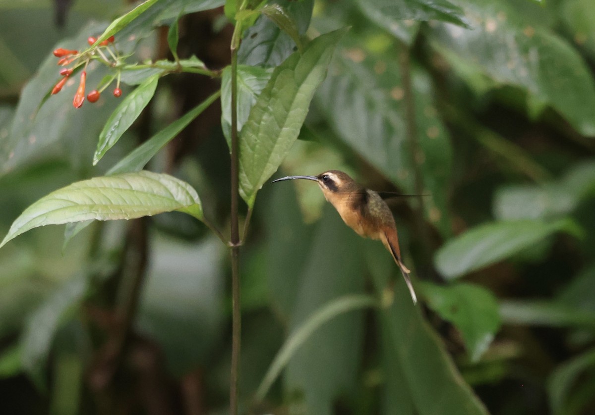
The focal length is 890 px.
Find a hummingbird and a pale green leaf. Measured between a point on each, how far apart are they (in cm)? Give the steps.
Hummingbird: pixel (361, 213), depth ~ 38.5 cm
Pale green leaf: pixel (281, 113), depth ~ 41.5 cm
Difference in the image plane ~ 5.8 cm
Depth difference = 41.5 - 38.5 = 3.0 cm
Distance = sqrt(difference in the image plane**2 + depth difference**2) = sqrt(5.8**2 + 3.0**2) = 6.5 cm
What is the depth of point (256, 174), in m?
0.426
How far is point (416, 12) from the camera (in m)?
0.439
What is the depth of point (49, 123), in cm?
60.7
